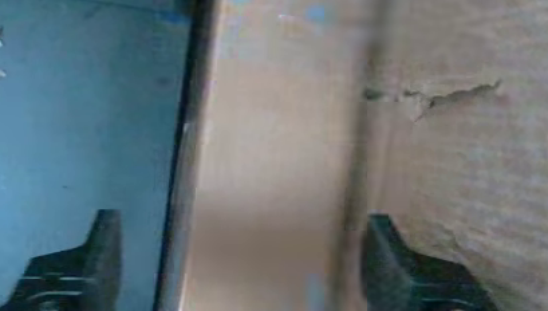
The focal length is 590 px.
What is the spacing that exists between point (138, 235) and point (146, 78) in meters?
0.092

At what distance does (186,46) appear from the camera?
330 millimetres

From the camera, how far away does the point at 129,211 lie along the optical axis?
0.338m

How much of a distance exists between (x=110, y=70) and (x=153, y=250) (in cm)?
10.7

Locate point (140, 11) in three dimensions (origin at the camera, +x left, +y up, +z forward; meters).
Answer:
(0.074, 0.078, 0.321)

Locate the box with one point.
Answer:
(283, 223)

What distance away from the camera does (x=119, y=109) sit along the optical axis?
1.082 ft

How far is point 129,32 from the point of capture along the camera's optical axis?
1.059ft

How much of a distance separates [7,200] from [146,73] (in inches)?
4.31

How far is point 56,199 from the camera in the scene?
329 mm

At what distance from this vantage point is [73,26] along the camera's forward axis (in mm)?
316

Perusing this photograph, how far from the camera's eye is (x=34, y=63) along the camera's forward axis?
316 mm

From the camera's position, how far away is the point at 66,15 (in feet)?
1.029

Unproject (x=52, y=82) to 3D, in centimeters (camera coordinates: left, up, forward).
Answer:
(12.4, 4.1, 32.0)
